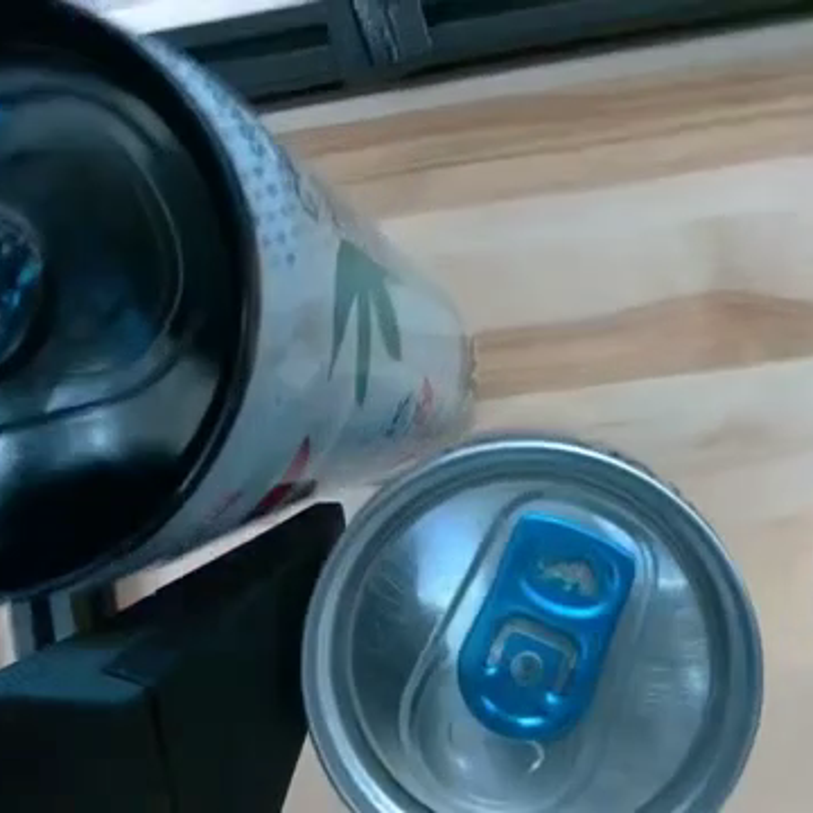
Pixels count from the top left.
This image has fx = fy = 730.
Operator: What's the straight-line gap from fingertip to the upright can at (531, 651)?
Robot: 0.025 metres.
